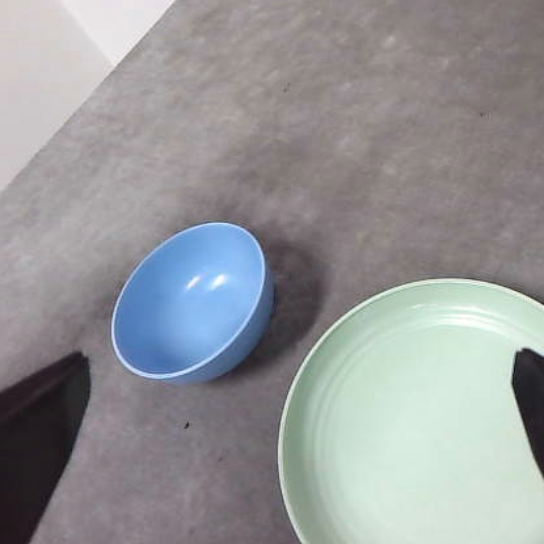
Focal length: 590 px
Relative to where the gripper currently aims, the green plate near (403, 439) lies 6 centimeters right and 18 centimeters down.
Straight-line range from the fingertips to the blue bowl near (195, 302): 40 centimeters.
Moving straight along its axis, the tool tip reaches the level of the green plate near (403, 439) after 19 centimeters.
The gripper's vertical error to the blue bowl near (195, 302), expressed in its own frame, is 17 centimeters down.
